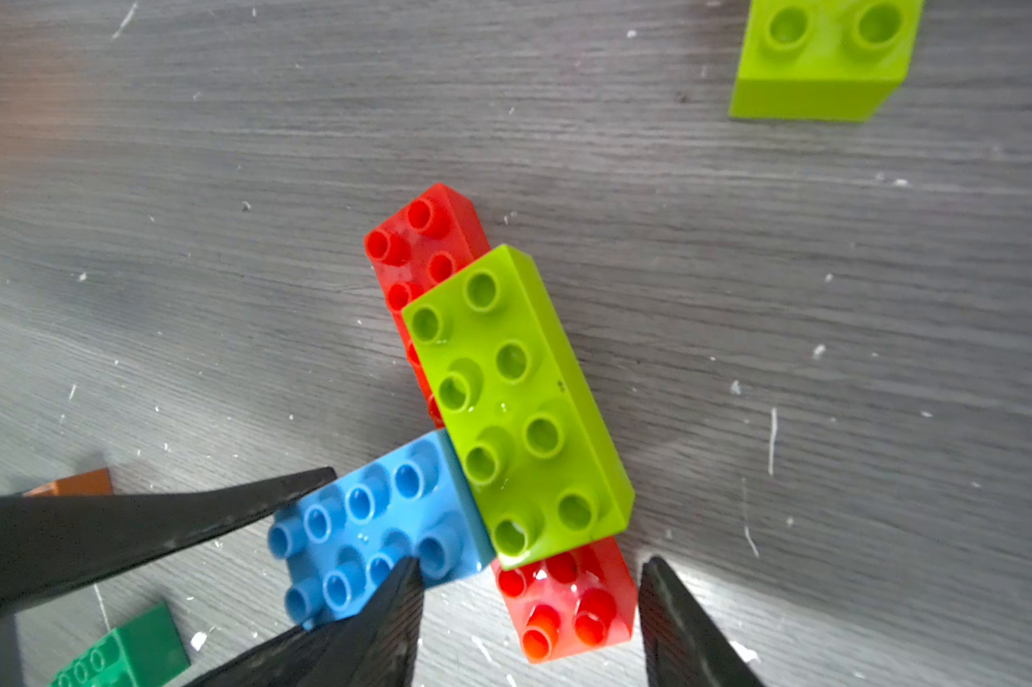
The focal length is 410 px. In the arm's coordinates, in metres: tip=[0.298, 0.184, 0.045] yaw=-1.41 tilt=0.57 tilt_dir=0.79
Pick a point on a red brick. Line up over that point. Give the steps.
Red brick: at (567, 607)
Where the gripper would land: (555, 554)
Offset right in the picture ≈ 0.003 m
Offset up in the picture ≈ -0.013 m
Picture right, in the arm's axes = (cos(yaw), sin(yaw)) = (cos(-1.41), sin(-1.41)) = (0.160, -0.987)
Picture up, in the arm's axes = (-sin(yaw), cos(yaw)) = (0.987, 0.160)
Move = offset right × picture right + offset up × picture up = 0.003 × (0.160, -0.987) + (-0.013) × (0.987, 0.160) = (-0.012, -0.005) m
Target = tip + move = (0.298, 0.184) + (-0.012, -0.005) = (0.286, 0.179) m
Length of the move = √((-0.012)² + (-0.005)²) = 0.013 m
Lined up to begin with (within 0.02 m)? 0.013 < 0.02, so yes
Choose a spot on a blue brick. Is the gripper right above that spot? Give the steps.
Blue brick: at (361, 530)
Where the gripper would land: (555, 554)
Offset right in the picture ≈ -0.047 m
Offset up in the picture ≈ 0.006 m
Picture right, in the arm's axes = (cos(yaw), sin(yaw)) = (cos(-1.41), sin(-1.41)) = (0.160, -0.987)
Picture up, in the arm's axes = (-sin(yaw), cos(yaw)) = (0.987, 0.160)
Move = offset right × picture right + offset up × picture up = -0.047 × (0.160, -0.987) + 0.006 × (0.987, 0.160) = (-0.002, 0.047) m
Target = tip + move = (0.298, 0.184) + (-0.002, 0.047) = (0.296, 0.231) m
Length of the move = √((-0.002)² + 0.047²) = 0.047 m
Lined up (within 0.02 m)? 0.047 ≥ 0.02, so no
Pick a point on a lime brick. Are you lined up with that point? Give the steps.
Lime brick: at (825, 40)
Where the gripper would land: (555, 554)
Offset right in the picture ≈ 0.058 m
Offset up in the picture ≈ 0.111 m
Picture right, in the arm's axes = (cos(yaw), sin(yaw)) = (cos(-1.41), sin(-1.41)) = (0.160, -0.987)
Picture up, in the arm's axes = (-sin(yaw), cos(yaw)) = (0.987, 0.160)
Move = offset right × picture right + offset up × picture up = 0.058 × (0.160, -0.987) + 0.111 × (0.987, 0.160) = (0.119, -0.039) m
Target = tip + move = (0.298, 0.184) + (0.119, -0.039) = (0.417, 0.145) m
Length of the move = √(0.119² + (-0.039)²) = 0.125 m
Lined up (within 0.02 m)? 0.125 ≥ 0.02, so no
